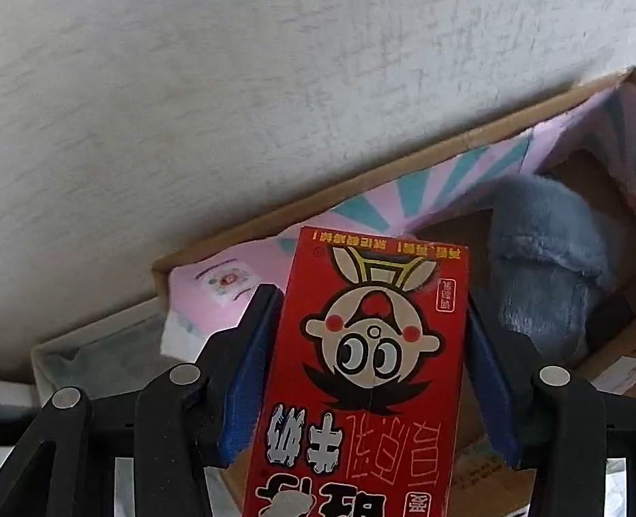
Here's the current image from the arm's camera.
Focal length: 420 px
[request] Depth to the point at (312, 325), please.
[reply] 9.8 cm
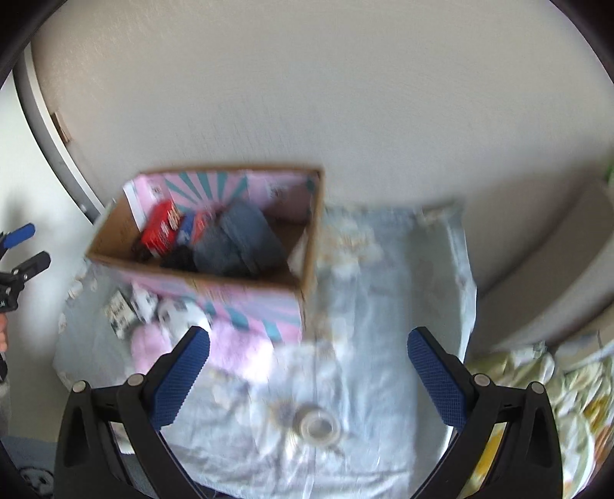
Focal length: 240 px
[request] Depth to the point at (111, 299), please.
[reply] 29.2 cm
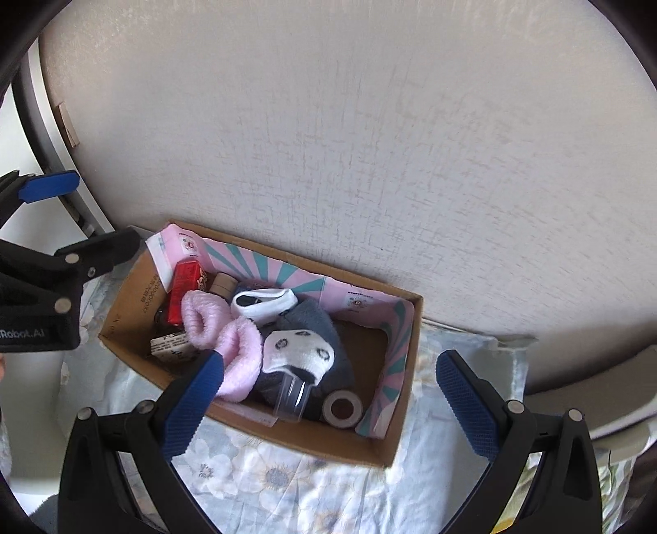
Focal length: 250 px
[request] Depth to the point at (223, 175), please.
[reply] 19.8 cm
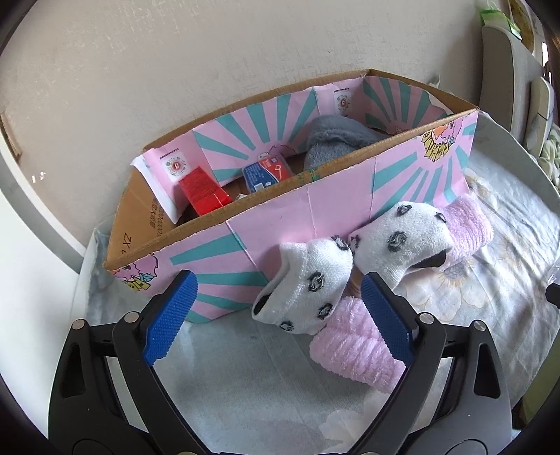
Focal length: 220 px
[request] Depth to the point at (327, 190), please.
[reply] 11.4 cm
